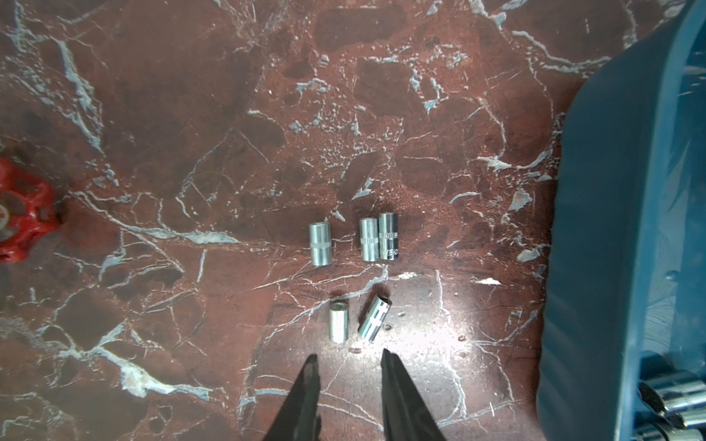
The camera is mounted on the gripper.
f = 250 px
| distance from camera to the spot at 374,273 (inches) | 6.4 |
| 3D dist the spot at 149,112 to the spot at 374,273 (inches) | 6.8 |
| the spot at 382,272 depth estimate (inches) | 6.4 |
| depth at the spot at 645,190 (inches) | 3.4 |
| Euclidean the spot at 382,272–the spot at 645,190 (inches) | 4.6 |
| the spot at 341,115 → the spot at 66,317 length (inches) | 9.2 |
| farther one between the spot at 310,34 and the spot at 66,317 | spot at 66,317 |
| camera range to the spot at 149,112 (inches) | 6.4 |
